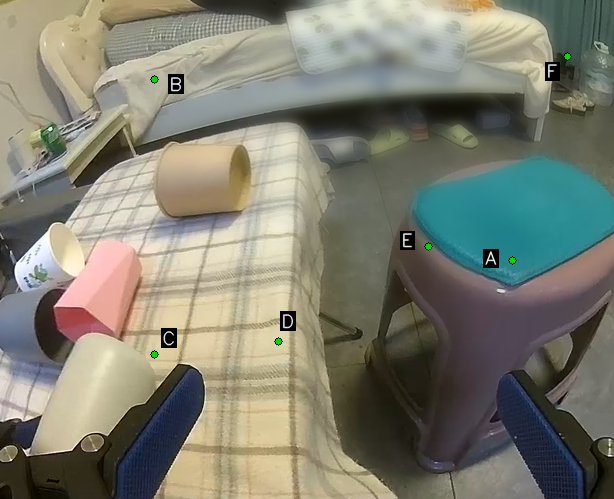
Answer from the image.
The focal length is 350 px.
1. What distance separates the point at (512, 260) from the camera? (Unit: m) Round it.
0.33 m
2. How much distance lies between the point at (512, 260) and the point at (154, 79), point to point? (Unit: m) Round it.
1.42 m
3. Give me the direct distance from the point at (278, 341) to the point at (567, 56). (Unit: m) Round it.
3.58 m
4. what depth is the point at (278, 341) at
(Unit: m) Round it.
0.26 m
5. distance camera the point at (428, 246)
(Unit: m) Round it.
0.38 m
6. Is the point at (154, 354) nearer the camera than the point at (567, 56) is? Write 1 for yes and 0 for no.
1
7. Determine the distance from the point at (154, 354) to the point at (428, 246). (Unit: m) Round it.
0.30 m
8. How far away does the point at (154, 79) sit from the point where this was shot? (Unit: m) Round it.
1.23 m
